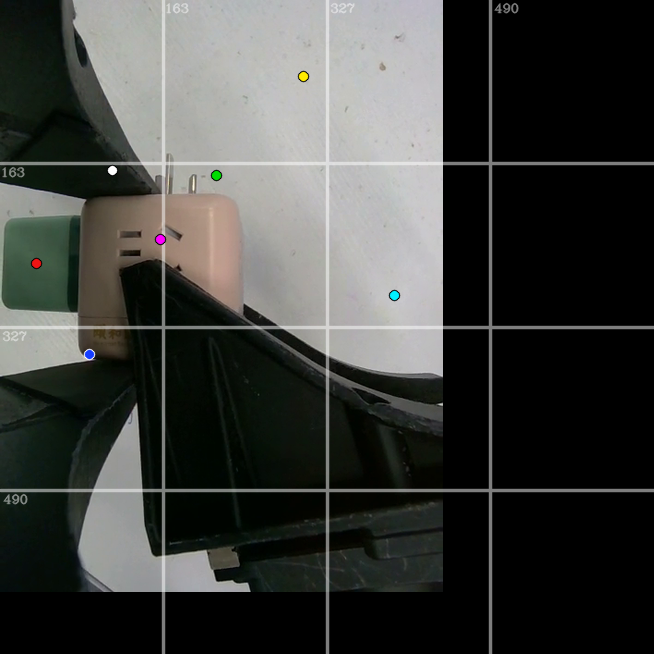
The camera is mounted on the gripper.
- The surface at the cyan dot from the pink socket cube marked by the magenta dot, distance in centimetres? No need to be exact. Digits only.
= 30
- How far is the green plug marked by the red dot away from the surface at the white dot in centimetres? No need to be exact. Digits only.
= 7
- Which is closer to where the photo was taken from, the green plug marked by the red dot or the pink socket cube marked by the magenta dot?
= pink socket cube
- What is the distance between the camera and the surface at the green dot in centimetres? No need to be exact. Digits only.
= 29
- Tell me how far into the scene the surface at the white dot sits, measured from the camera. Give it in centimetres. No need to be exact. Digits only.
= 10
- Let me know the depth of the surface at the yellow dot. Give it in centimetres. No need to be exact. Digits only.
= 29
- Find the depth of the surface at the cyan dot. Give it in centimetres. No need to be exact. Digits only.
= 35
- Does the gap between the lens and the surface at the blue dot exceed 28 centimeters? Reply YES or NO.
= NO
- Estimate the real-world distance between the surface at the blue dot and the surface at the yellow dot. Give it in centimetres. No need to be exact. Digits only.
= 28
